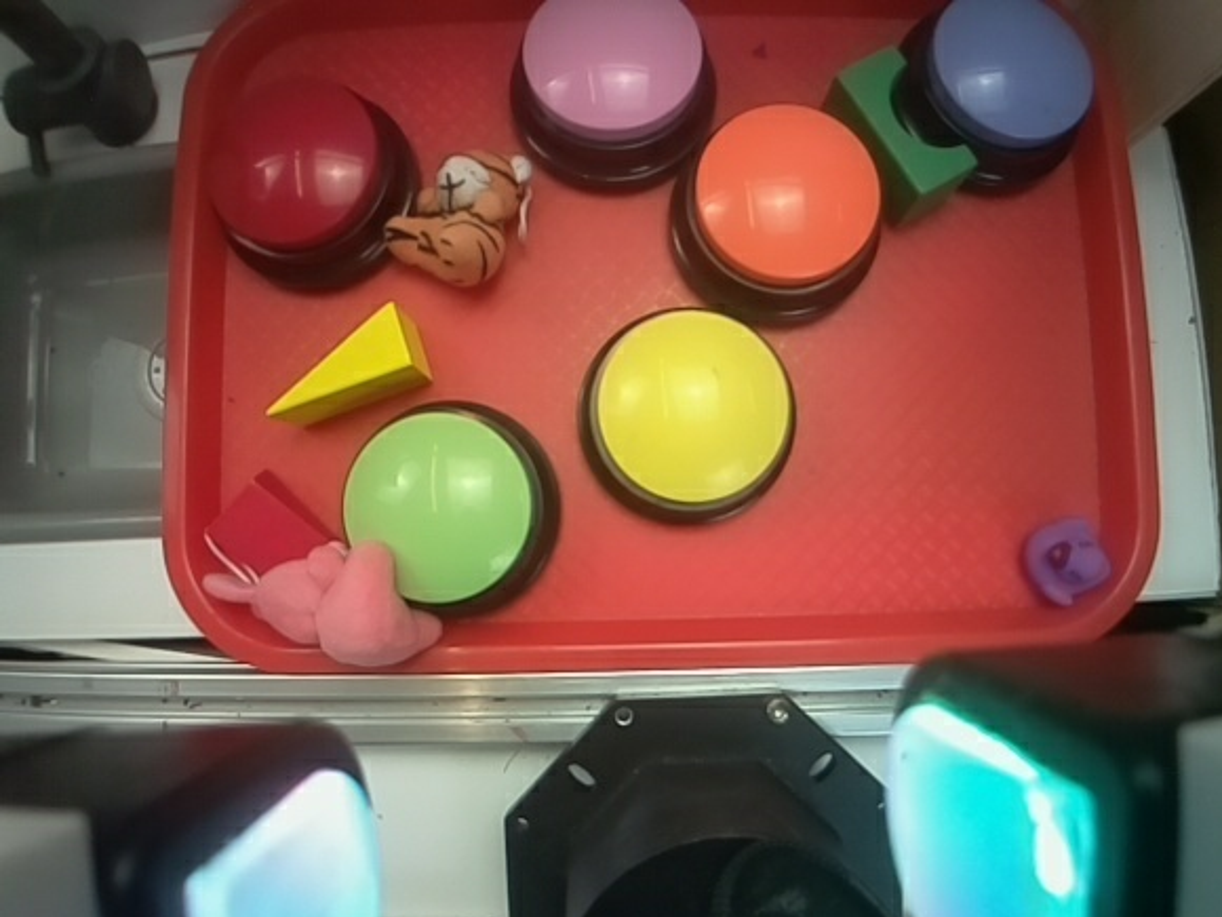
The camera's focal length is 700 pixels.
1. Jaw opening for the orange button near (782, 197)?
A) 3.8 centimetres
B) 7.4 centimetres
B)
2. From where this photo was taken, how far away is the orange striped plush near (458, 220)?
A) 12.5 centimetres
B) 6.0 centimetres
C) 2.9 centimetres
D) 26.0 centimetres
D)
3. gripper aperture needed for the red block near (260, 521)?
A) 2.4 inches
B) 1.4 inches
B)
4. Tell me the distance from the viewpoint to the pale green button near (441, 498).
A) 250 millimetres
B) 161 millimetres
A)
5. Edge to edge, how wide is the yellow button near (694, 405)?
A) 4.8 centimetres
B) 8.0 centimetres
B)
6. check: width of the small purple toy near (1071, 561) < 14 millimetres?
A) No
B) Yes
A)
